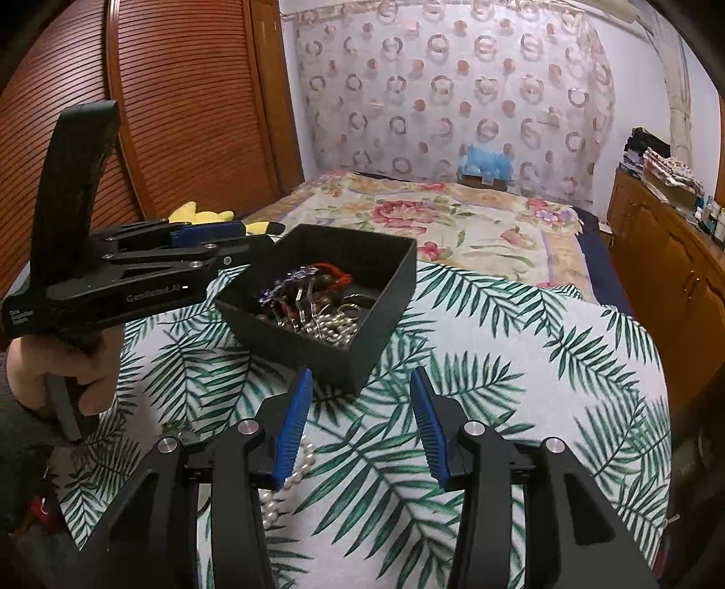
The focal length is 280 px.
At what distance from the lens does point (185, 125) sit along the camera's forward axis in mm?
736

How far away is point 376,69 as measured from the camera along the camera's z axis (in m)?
1.46

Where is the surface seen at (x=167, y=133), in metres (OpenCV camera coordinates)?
(-0.703, -0.626, 0.684)

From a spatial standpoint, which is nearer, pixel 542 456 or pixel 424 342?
pixel 542 456

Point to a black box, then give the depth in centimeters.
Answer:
(335,290), 25.6 centimeters

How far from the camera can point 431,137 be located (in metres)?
1.69

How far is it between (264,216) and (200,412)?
99.5 cm

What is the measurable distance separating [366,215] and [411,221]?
190 millimetres

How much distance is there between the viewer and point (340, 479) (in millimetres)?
150

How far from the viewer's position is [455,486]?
0.06 m

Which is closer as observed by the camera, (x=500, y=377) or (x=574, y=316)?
(x=500, y=377)

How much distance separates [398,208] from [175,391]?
3.566 feet

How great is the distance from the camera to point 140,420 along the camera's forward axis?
18.2 centimetres

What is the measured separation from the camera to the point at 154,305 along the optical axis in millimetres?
101

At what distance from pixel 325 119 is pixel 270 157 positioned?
1.01 m

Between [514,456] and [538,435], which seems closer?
[514,456]

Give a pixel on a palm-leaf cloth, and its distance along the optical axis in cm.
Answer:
[476, 363], 20.0 cm

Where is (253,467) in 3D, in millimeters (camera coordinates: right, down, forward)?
(-30, 45, 64)

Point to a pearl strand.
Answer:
(333, 329)

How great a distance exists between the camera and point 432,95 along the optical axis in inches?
58.03
